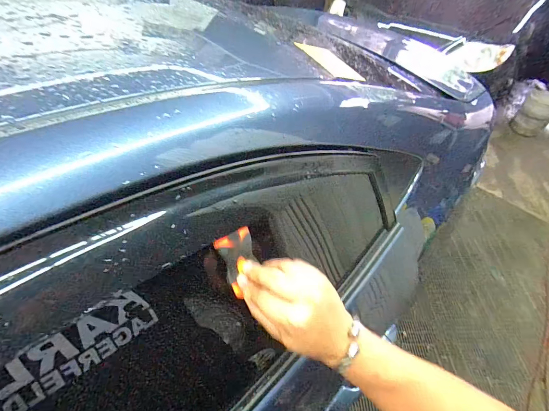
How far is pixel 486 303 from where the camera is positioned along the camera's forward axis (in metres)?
1.652

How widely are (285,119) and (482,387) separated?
169.6 cm

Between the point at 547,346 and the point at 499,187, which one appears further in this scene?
the point at 499,187

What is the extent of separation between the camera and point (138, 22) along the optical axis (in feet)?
1.492

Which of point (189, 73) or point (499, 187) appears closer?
point (189, 73)

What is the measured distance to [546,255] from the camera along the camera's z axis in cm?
186.4

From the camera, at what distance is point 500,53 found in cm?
214.0

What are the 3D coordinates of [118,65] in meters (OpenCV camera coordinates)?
(-0.188, -0.169, 0.361)

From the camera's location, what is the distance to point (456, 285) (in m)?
1.685

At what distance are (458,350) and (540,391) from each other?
36.7 cm

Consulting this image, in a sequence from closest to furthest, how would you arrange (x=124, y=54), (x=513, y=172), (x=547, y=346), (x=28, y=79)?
(x=28, y=79), (x=124, y=54), (x=547, y=346), (x=513, y=172)

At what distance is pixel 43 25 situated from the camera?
0.391m

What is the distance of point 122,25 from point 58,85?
177 mm

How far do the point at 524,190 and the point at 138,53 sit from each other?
261.8cm

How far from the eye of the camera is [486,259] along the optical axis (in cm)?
177.5

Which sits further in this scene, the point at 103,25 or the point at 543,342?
the point at 543,342

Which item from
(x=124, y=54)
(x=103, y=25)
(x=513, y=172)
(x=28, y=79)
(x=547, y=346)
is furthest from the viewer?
(x=513, y=172)

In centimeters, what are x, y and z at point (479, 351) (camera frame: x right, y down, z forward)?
(103.5, 73.9, 151.5)

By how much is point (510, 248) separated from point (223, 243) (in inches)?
83.93

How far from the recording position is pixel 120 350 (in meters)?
0.625

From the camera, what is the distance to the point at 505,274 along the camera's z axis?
174.2 centimetres

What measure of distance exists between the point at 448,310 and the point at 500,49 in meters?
1.882

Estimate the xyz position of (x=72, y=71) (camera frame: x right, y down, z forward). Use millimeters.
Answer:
(-225, -149, 335)
